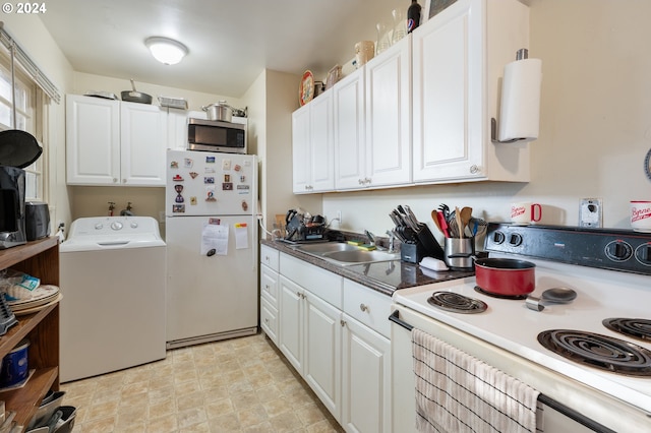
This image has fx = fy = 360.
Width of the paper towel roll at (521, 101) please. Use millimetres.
141 mm

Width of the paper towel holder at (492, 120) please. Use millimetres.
154 mm

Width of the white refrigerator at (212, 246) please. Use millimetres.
703 mm

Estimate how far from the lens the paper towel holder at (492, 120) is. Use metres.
1.40 m

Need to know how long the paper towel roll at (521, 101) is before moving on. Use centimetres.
30 cm

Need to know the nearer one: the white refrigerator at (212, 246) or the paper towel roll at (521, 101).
the paper towel roll

